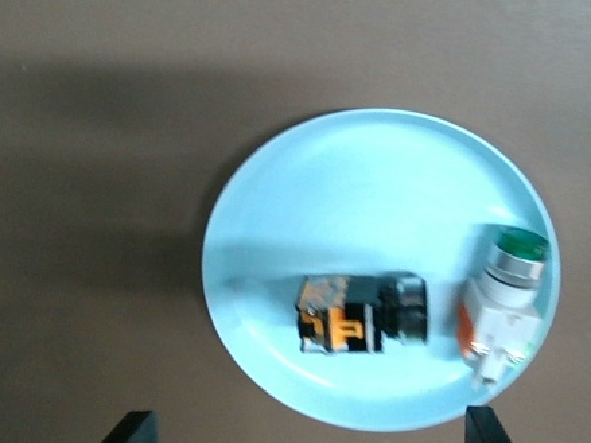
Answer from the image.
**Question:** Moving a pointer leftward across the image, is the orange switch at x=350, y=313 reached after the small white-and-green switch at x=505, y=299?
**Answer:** Yes.

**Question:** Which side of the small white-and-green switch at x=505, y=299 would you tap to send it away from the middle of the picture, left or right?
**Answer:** Left.

